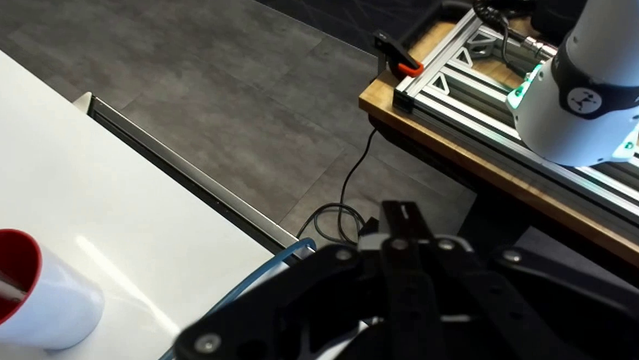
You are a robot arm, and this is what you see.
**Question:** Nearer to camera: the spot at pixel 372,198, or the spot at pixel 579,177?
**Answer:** The spot at pixel 579,177

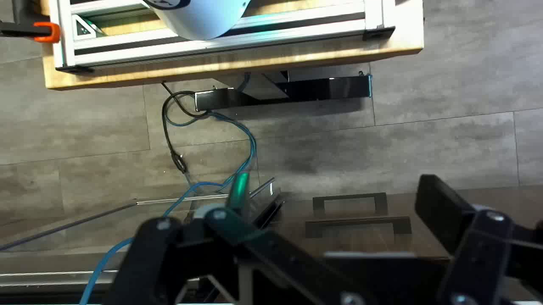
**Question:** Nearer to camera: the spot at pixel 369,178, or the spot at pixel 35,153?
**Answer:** The spot at pixel 369,178

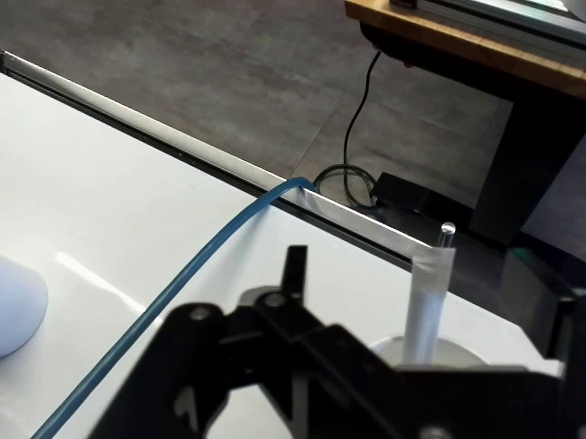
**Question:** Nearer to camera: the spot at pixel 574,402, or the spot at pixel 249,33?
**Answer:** The spot at pixel 574,402

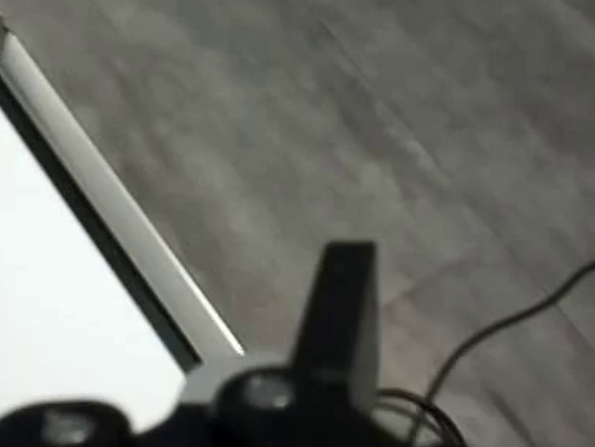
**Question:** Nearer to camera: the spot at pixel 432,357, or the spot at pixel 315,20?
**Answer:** The spot at pixel 432,357

